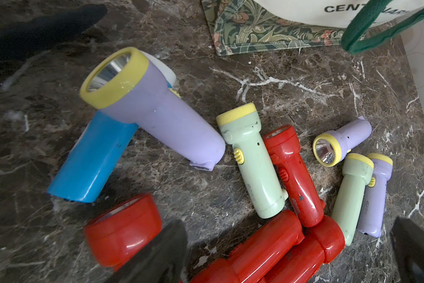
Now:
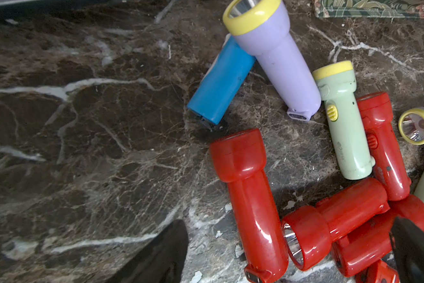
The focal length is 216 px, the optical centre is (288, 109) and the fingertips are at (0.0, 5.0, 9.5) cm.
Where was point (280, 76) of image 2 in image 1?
[166, 137]
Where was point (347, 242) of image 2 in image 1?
out of view
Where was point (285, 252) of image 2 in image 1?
out of view
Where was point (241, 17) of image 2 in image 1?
[101, 90]
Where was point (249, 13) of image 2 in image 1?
[110, 84]
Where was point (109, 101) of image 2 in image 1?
out of view
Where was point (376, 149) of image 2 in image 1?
[289, 182]
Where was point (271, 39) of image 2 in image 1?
[144, 105]
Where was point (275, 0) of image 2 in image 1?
[141, 65]
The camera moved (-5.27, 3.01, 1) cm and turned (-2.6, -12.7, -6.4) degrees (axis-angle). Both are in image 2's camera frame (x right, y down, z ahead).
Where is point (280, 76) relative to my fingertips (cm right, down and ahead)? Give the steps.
Same point in image 1: (166, 137)
Lens distortion: small
Corrected for the turn = (166, 137) rotated by (2.6, 12.7, 6.4) degrees = (222, 115)
Disparity in x = 222 − 280 = -58 px
Pixels from centre = 222 − 288 = -66 px
Depth = (focal length × move right − pixels from centre × move ahead) ÷ disparity = (216 × (-5.27) − (-66) × 1) ÷ (-58) = (-1138.32 − (-66)) ÷ (-58) = -1072.32 ÷ (-58) = 18.5 cm
Right of the camera ≈ -0.7 cm
Down from the camera ≈ -2.6 cm
From the fingertips = (right, down, depth) − fingertips = (-0.7, -2.6, 18.5) − (0.0, 5.0, 9.5) = (-0.7, -7.6, 9.0) cm
If I closed now, would that point be between the fingertips? no
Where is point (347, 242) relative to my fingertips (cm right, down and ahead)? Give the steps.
Same point in image 1: out of view, so can't triangulate
Estimated depth ≈ 21.9 cm
Right of the camera ≈ 5.9 cm
Down from the camera ≈ 12.7 cm
From the fingertips = (right, down, depth) − fingertips = (5.9, 12.7, 21.9) − (0.0, 5.0, 9.5) = (5.9, 7.7, 12.4) cm
If I closed now, would that point be between the fingertips? no
